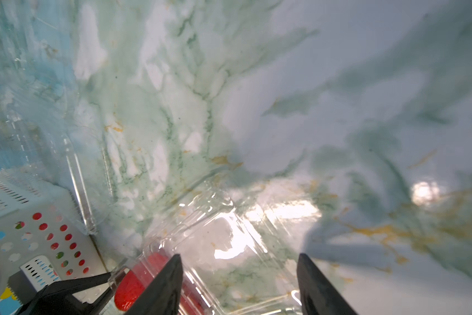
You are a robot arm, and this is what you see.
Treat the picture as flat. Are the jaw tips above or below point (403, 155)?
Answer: below
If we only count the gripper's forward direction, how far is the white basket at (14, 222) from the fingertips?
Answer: roughly 92 millimetres
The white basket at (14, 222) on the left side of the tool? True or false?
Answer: true
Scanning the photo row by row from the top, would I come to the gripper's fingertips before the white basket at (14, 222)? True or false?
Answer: false
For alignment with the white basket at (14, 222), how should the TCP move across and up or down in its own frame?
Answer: left: 247 millimetres and down: 65 millimetres
